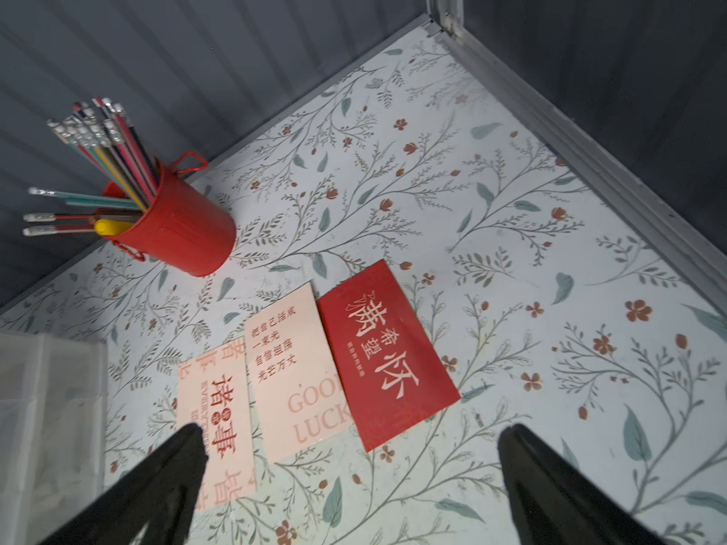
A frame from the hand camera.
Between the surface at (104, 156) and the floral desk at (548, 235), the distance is 412 mm.
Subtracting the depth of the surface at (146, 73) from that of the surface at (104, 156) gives -112 mm.
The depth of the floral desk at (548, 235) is 279 mm.
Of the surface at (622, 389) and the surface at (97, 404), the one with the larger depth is the surface at (97, 404).
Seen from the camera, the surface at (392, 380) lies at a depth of 278 mm.
